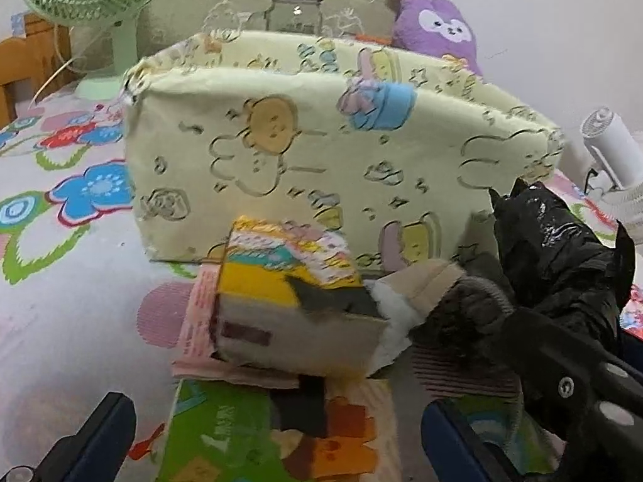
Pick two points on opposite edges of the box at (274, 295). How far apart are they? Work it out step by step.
Physical size ≈ 4.8 cm
Opposite edges: (217, 289), (377, 307)
Size in the image = √((377 − 217)² + (307 − 289)²) = 161 px
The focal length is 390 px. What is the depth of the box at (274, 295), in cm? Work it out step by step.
Distance from the camera = focal length × physical size ÷ size in the image = 390 × 4.8 ÷ 161 = 11.6 cm
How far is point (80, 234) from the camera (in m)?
0.210
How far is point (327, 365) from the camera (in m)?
0.114
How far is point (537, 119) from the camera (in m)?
0.144
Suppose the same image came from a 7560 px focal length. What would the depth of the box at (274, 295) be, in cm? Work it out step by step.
Distance from the camera = focal length × physical size ÷ size in the image = 7560 × 4.8 ÷ 161 = 225.4 cm
